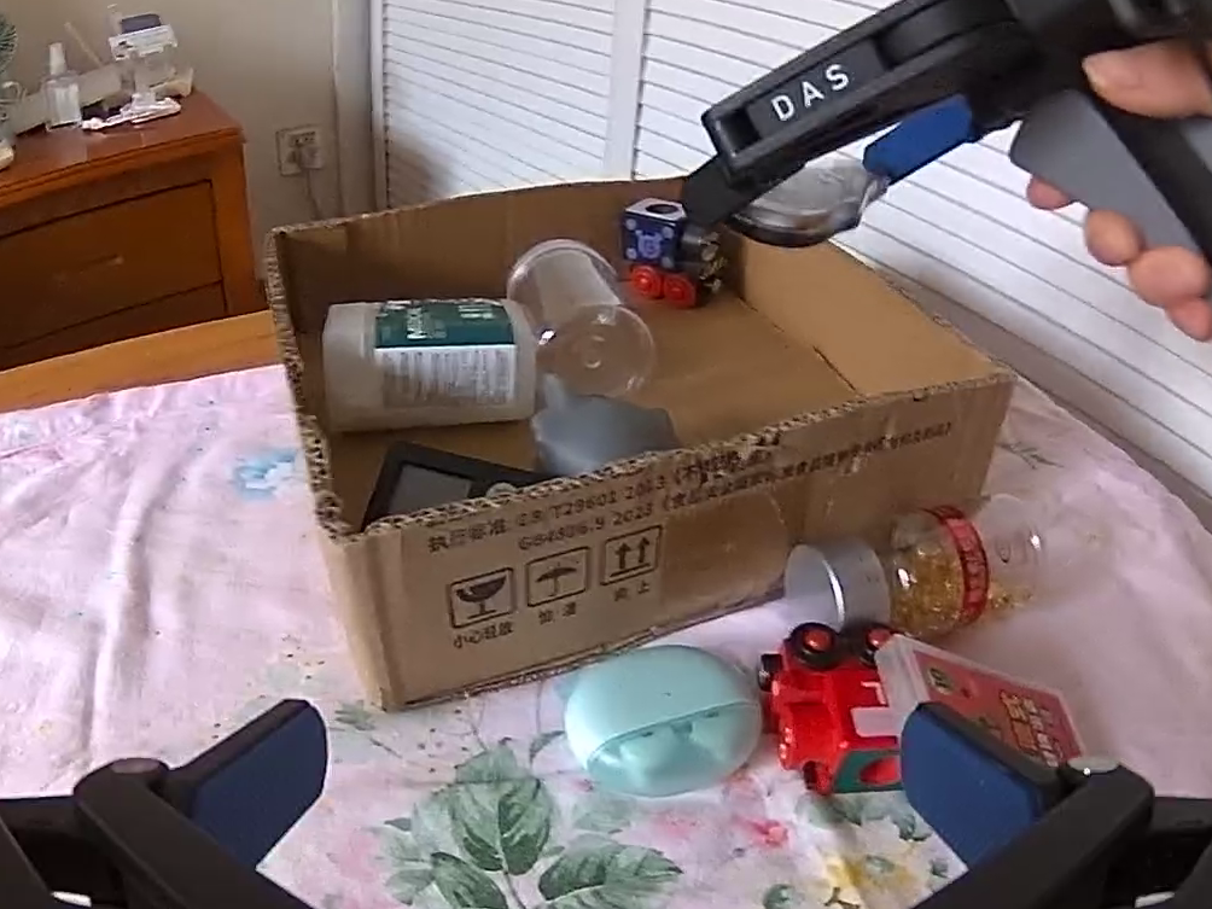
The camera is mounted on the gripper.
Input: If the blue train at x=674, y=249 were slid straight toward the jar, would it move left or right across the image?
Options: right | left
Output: right
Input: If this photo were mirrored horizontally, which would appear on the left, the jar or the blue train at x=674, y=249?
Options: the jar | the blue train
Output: the jar
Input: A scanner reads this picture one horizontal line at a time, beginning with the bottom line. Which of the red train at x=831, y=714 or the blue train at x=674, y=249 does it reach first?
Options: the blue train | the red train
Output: the red train
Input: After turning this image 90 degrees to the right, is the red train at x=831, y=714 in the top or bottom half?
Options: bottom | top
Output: bottom
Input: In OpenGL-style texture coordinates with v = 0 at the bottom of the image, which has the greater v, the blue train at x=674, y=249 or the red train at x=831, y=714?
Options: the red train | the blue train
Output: the blue train
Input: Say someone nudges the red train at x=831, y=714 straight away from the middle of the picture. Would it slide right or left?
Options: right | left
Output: right
